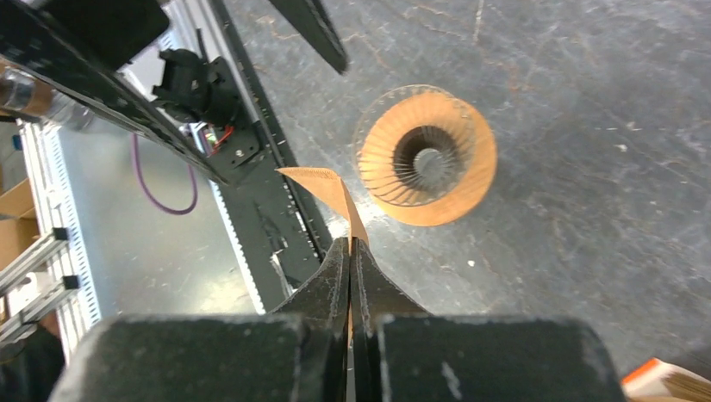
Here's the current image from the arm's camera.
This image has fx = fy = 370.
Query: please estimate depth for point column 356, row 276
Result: roughly 10.4 cm
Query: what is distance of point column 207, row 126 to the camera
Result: roughly 63.7 cm
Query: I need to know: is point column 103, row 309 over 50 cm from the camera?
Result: yep
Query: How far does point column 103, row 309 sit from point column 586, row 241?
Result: roughly 79.8 cm
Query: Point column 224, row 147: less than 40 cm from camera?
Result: nope
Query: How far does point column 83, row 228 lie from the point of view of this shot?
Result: roughly 74.5 cm
